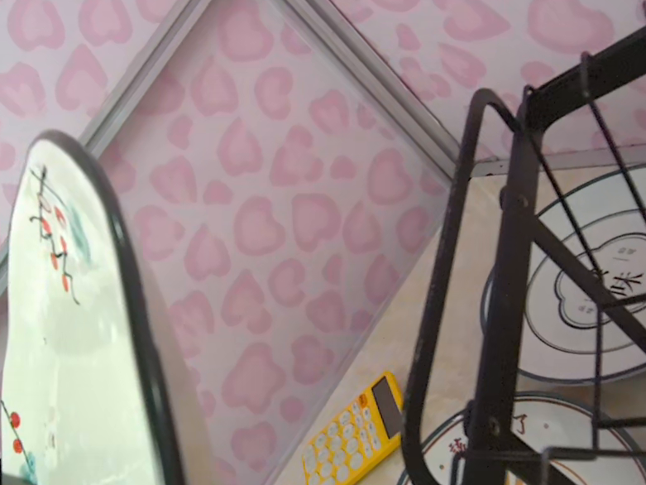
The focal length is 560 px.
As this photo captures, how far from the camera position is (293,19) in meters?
0.711

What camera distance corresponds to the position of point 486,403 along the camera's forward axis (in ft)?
0.611

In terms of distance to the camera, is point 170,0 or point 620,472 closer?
point 620,472

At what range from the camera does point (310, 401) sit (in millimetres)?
762

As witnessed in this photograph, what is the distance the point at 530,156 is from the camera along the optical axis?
10.49 inches

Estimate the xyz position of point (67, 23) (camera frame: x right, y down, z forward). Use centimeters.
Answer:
(-28.8, -23.0, 59.1)

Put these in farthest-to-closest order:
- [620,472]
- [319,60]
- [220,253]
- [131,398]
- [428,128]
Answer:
[428,128] > [319,60] > [220,253] > [620,472] > [131,398]

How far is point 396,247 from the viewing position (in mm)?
806

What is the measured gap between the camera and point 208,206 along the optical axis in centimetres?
67.8

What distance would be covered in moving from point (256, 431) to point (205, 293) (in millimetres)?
191

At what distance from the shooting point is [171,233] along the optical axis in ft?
2.162

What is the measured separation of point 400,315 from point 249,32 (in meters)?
0.366

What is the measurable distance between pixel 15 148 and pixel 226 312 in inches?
12.27

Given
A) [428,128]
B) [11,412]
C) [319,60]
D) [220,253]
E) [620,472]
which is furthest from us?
[428,128]

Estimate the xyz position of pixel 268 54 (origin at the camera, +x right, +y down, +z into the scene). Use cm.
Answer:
(-7.5, -21.5, 70.2)

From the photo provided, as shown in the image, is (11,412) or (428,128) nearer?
(11,412)

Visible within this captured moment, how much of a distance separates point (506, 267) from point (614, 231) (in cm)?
35.7

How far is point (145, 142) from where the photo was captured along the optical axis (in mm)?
637

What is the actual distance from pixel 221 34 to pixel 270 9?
0.069 metres

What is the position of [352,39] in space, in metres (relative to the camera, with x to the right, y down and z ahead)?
(0.027, -0.230, 0.718)

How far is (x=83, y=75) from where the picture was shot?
1.969 feet

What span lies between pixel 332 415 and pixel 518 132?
1.492 ft

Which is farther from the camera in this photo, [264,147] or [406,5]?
[264,147]
